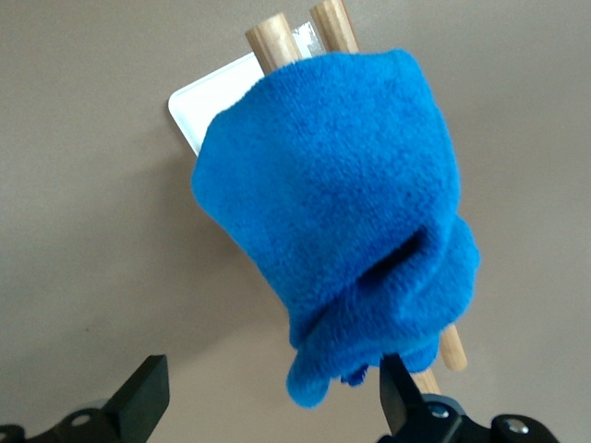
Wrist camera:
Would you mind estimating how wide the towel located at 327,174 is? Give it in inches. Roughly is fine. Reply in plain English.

The width across the towel located at 327,174 works out to 3 inches.

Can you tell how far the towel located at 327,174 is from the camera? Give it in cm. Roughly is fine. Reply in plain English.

From where the picture was taken, the towel located at 327,174 is about 11 centimeters away.

